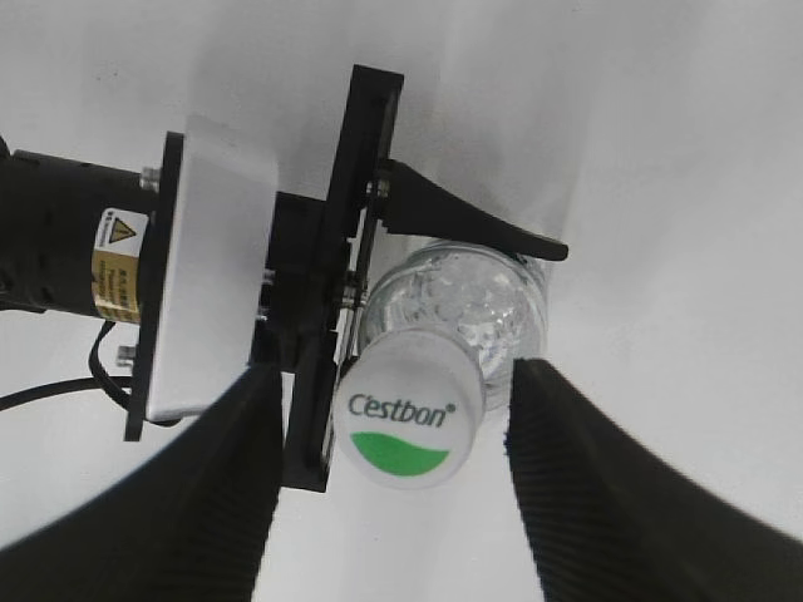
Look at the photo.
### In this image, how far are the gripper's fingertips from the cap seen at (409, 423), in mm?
about 10 mm

